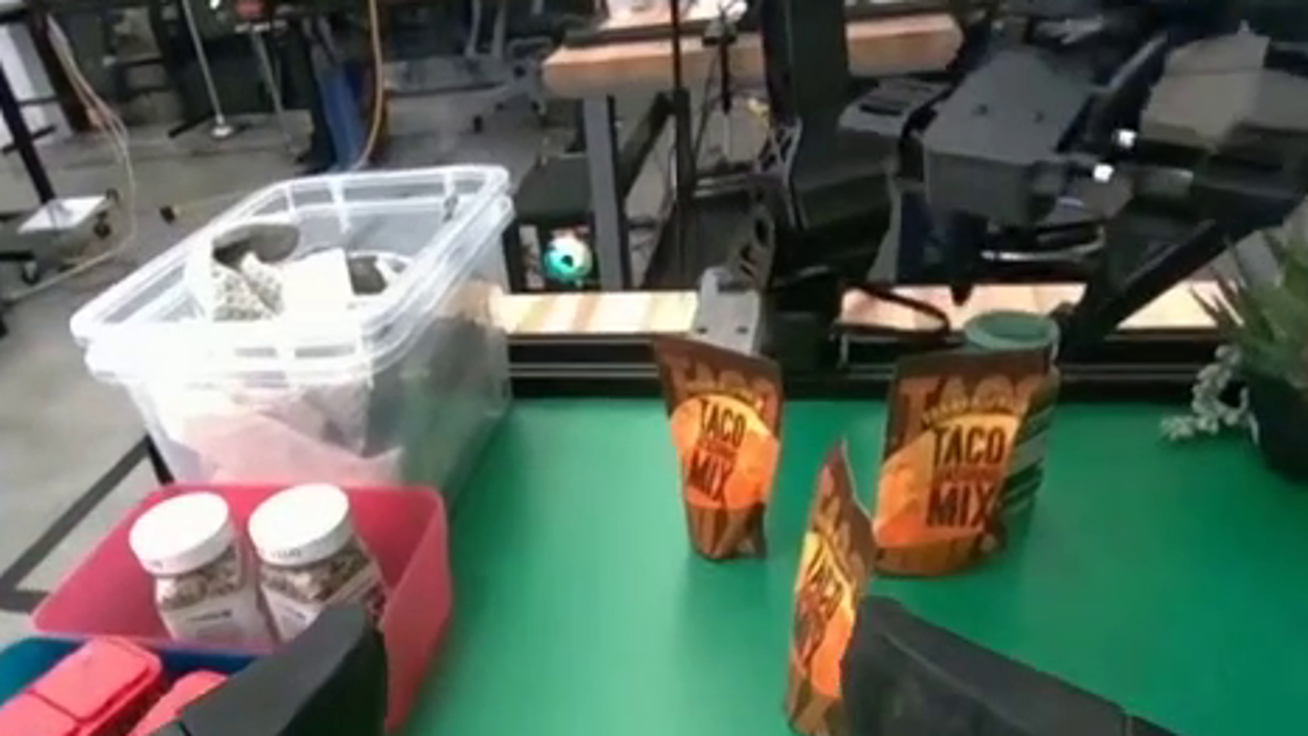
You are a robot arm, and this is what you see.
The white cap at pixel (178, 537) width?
About 4.3 cm
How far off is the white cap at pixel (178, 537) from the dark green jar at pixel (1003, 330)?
About 41.0 cm
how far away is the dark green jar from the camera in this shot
About 45.2 cm
